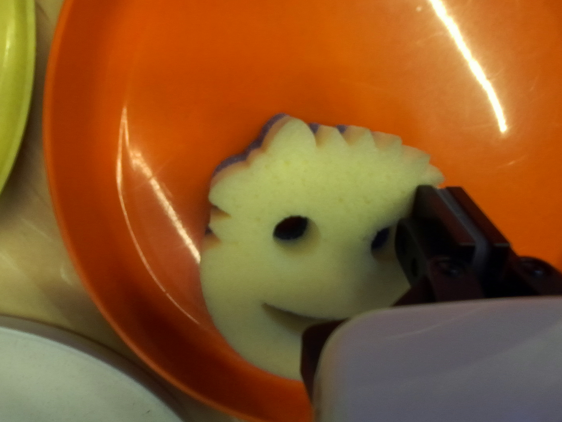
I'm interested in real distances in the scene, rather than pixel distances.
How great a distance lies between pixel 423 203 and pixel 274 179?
0.05 metres

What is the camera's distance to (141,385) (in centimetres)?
18.4

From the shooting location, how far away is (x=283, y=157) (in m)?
0.14

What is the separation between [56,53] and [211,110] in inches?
2.31

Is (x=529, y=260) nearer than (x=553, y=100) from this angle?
Yes

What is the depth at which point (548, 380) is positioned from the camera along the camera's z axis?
0.216ft

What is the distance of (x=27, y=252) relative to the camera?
0.19 metres

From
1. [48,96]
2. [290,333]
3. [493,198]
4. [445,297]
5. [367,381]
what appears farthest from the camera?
[493,198]

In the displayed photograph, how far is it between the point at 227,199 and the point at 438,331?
3.59 inches

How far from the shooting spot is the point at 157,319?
0.623 ft

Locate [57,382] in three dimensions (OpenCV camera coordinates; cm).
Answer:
(-11.0, 8.4, 20.1)

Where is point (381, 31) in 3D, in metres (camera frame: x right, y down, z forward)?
(0.040, -0.072, 0.170)

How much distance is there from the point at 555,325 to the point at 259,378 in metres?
0.16

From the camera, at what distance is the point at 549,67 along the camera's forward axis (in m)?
0.18

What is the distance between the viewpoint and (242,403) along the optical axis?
19.4 centimetres

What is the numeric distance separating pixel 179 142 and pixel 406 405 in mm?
140

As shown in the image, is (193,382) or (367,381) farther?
(193,382)

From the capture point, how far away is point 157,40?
0.536 feet

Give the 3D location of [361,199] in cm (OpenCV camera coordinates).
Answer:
(2.9, -0.4, 15.1)

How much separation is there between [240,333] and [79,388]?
99 mm

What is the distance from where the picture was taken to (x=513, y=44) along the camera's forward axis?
0.577 feet

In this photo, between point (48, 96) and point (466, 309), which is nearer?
point (466, 309)

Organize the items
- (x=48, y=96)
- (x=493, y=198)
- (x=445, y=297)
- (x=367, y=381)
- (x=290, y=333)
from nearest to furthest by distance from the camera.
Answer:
(x=367, y=381), (x=445, y=297), (x=48, y=96), (x=290, y=333), (x=493, y=198)
